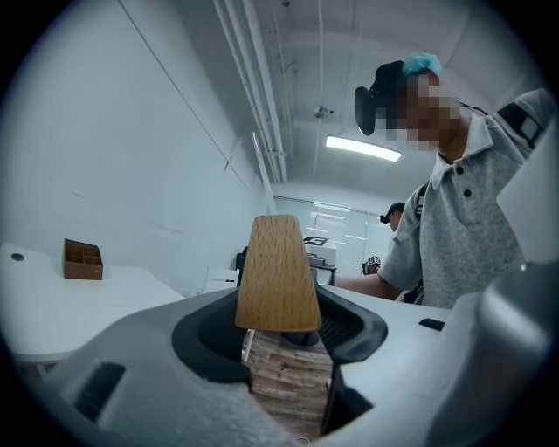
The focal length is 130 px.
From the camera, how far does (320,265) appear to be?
0.19 m

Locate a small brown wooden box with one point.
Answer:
[82,259]

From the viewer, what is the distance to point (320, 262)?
7.66 inches
